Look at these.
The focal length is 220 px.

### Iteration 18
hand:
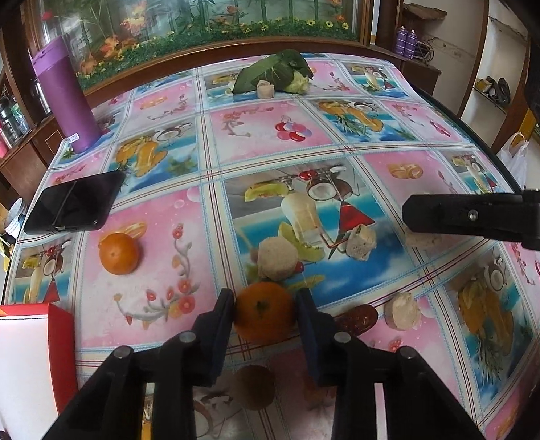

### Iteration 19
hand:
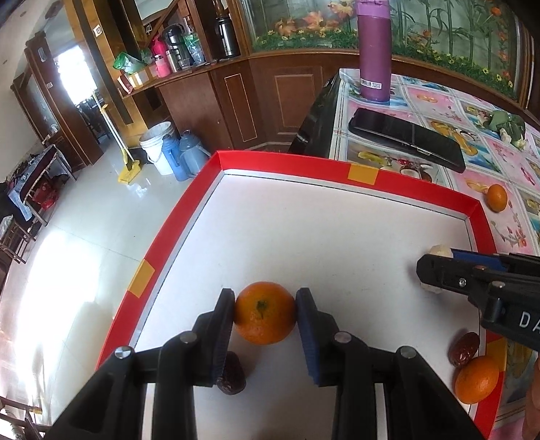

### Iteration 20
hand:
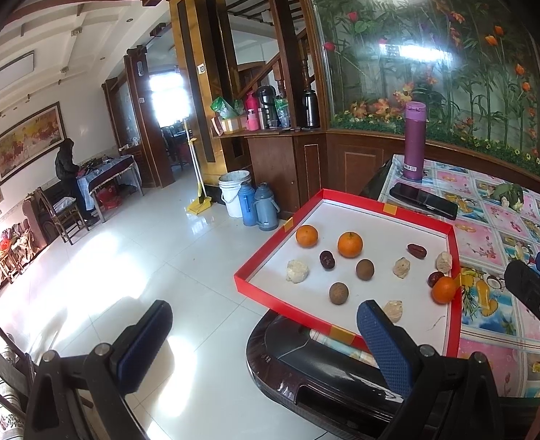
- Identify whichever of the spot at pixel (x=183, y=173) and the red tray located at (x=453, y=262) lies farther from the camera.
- Of the spot at pixel (x=183, y=173) and the red tray located at (x=453, y=262), the one with the larger depth is the spot at pixel (x=183, y=173).
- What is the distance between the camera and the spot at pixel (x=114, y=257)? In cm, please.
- From the viewpoint of this photo, the spot at pixel (x=114, y=257) is 181.0 cm away.
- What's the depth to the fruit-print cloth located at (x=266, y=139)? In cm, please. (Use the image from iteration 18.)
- From where the picture was taken, the fruit-print cloth located at (x=266, y=139) is about 23.4 cm away.
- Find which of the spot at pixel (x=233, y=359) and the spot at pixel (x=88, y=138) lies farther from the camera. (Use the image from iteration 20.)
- Comparing how far the spot at pixel (x=233, y=359) and the spot at pixel (x=88, y=138) are from the camera, the farther is the spot at pixel (x=88, y=138).
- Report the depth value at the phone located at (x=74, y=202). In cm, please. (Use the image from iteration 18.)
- The phone located at (x=74, y=202) appears at a camera distance of 17.9 cm.
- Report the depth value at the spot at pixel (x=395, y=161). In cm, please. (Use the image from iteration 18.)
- Measured from the camera, the spot at pixel (x=395, y=161) is 21.6 cm away.
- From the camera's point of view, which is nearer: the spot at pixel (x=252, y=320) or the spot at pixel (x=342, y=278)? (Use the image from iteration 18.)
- Out of the spot at pixel (x=252, y=320) and the spot at pixel (x=342, y=278), closest to the camera is the spot at pixel (x=252, y=320).
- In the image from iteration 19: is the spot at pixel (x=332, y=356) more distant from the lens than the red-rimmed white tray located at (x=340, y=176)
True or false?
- false
